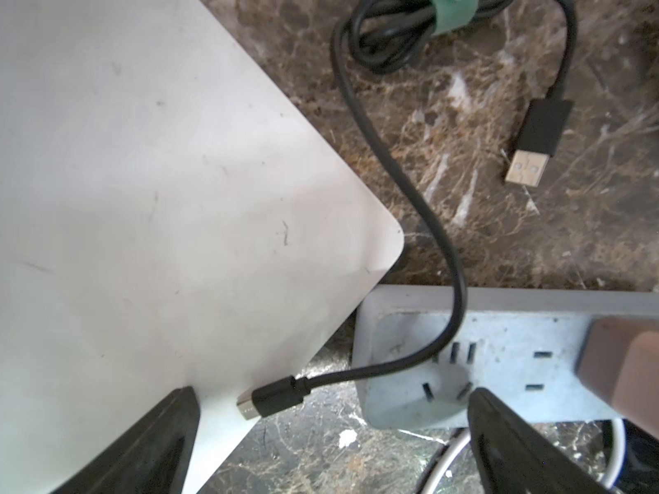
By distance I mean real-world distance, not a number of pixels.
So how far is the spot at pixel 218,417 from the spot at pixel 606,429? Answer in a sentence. The distance from the spot at pixel 218,417 to the spot at pixel 606,429 is 20.7 centimeters.
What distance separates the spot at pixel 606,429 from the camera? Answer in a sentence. The distance from the camera to the spot at pixel 606,429 is 15.6 centimeters.
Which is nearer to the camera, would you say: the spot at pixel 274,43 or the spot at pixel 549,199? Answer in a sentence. In this photo, of the spot at pixel 274,43 and the spot at pixel 549,199, the one closer to the camera is the spot at pixel 274,43.
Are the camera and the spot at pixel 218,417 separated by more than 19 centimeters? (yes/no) No
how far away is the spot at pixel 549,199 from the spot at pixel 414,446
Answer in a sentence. The estimated distance from the spot at pixel 549,199 to the spot at pixel 414,446 is 12.6 centimeters.
